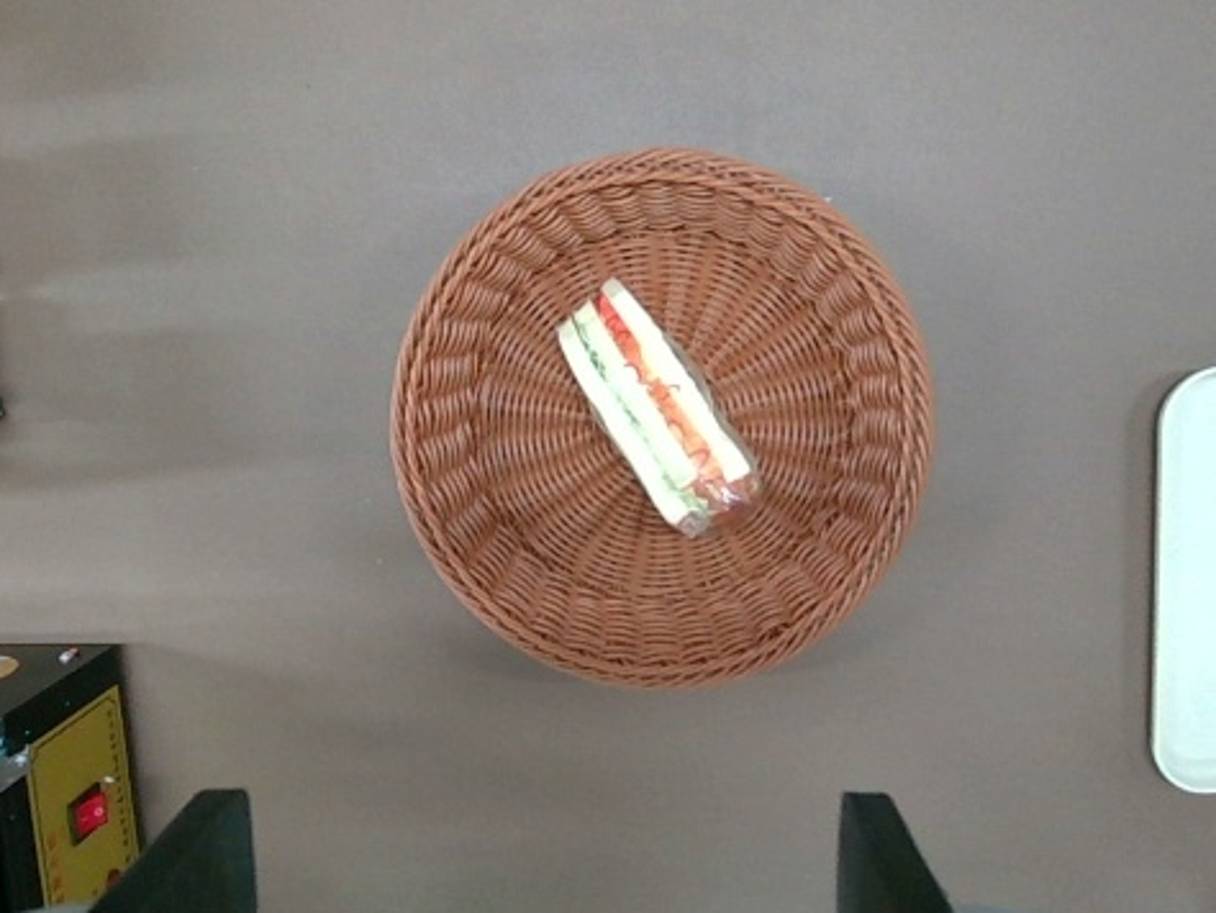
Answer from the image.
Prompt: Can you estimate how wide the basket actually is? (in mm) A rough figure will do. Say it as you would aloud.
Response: Two hundred ninety millimetres

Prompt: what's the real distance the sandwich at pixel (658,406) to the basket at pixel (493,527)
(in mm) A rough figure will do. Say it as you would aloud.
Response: One hundred forty-six millimetres

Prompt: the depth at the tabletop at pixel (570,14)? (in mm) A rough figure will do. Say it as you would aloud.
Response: Five hundred fifty-two millimetres

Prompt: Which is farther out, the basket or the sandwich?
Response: The basket

